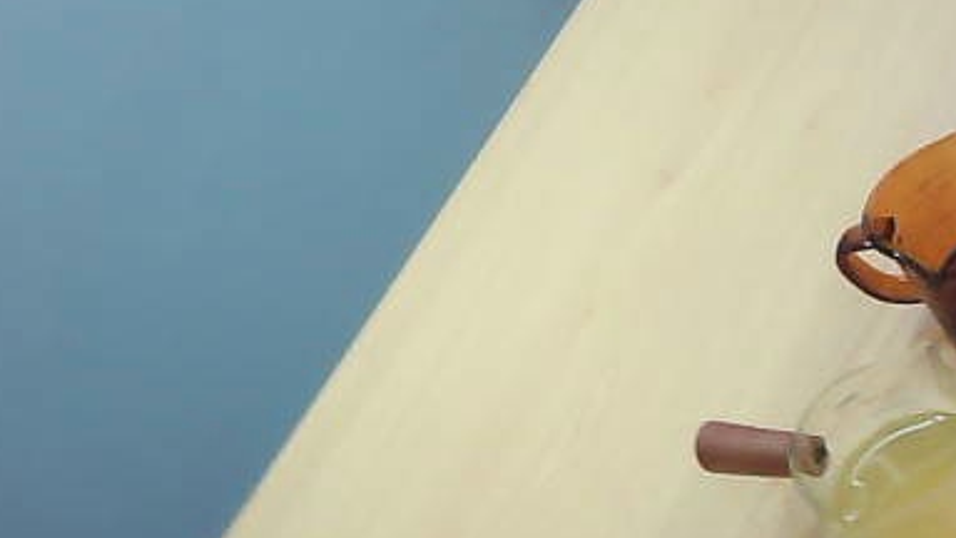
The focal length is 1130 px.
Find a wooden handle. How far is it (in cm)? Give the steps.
Location: (728, 447)
Edge pixels: (695, 444), (824, 456)
Size in the image = √((824 − 695)² + (456 − 444)²) = 130 px
Physical size ≈ 4.6 cm
Distance from the camera = focal length × physical size ÷ size in the image = 1130 × 4.6 ÷ 130 = 40.0 cm
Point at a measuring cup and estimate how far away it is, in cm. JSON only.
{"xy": [954, 215], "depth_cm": 40.6}
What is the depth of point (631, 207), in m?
0.612
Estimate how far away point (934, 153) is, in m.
0.403
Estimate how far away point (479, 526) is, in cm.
52.1
